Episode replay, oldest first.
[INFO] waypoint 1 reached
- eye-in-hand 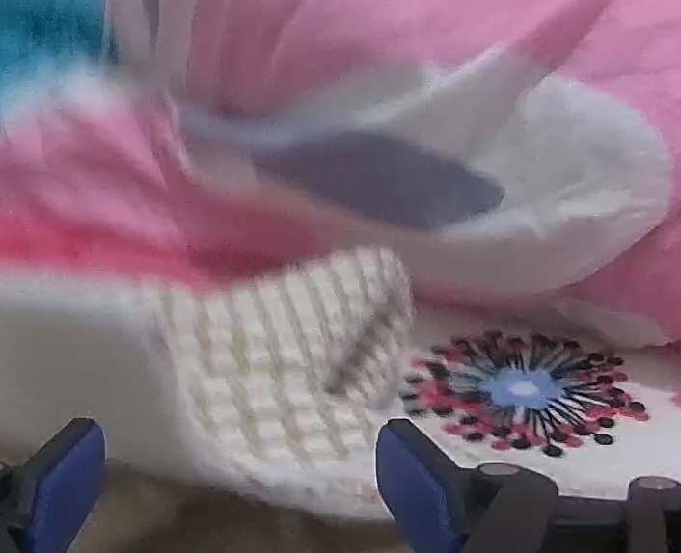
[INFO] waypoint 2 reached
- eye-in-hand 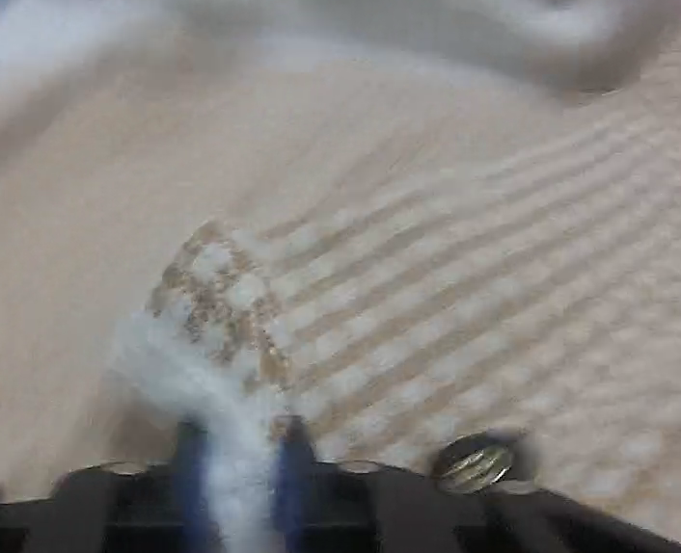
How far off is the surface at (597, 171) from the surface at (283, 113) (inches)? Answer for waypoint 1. 7.8 inches.
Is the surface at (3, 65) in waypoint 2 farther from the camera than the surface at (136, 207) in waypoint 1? No.
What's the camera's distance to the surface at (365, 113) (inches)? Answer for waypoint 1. 15.7 inches.
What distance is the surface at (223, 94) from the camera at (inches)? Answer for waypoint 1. 19.0 inches.
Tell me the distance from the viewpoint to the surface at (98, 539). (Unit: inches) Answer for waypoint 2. 2.9 inches.
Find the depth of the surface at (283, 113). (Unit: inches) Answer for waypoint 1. 17.6 inches.
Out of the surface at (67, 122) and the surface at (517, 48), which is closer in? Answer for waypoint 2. The surface at (67, 122).
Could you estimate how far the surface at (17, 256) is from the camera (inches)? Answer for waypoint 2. 10.4 inches.
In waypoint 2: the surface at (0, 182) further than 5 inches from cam Yes.
